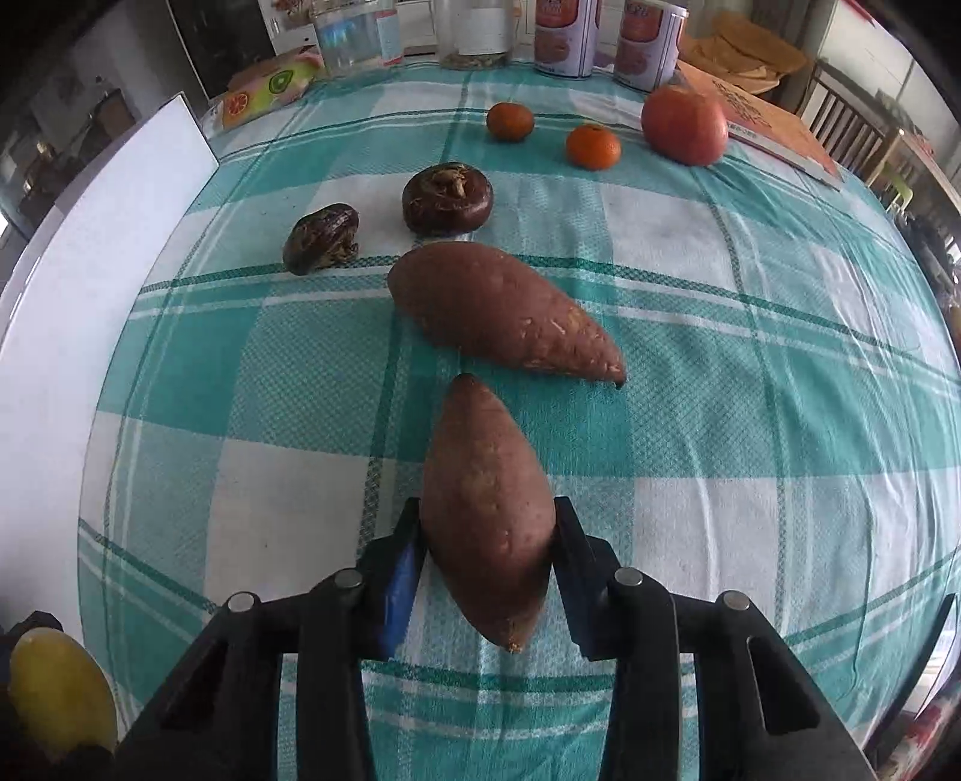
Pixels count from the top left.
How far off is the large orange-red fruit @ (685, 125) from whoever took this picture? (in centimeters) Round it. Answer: 17 centimeters
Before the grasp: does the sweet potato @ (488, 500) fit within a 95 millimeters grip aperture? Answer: yes
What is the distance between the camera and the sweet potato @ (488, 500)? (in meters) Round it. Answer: 0.10 meters
